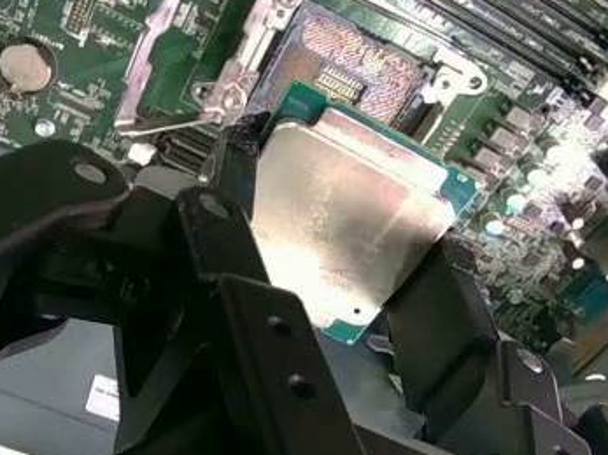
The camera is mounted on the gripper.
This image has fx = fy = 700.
Estimate the true distance between the spot at (603, 434) and the spot at (93, 156).
Options: 1.0in | 3.7in | 1.9in | 0.5in
3.7in
How far do you reckon the spot at (416, 447) is from the spot at (153, 249)?
Options: 1.0in | 1.9in | 3.7in
1.9in
The spot at (93, 156) is how far from the camera?
Options: 0.6in | 2.3in | 4.4in | 1.2in
4.4in
Estimate the distance that separates the spot at (454, 104) and the spot at (135, 259).
Options: 3.8in | 8.2in | 0.8in | 1.8in
8.2in
In terms of distance from the camera, does the spot at (603, 434) exceed the spot at (246, 51)?
Options: Yes | No
No
Compute the depth of the spot at (454, 104) in camera coordinates.
Options: 11.3in | 24.6in
11.3in
